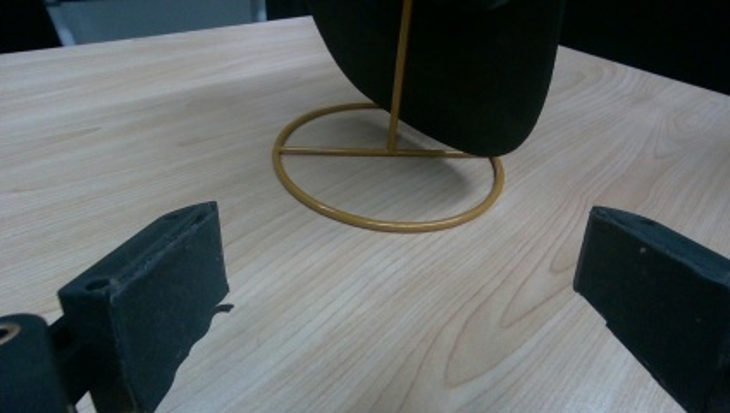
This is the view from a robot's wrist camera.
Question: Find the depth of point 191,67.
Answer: 36.5cm

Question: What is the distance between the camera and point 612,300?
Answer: 8.1cm

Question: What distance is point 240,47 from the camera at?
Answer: 42.3cm

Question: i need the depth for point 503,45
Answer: 17.0cm

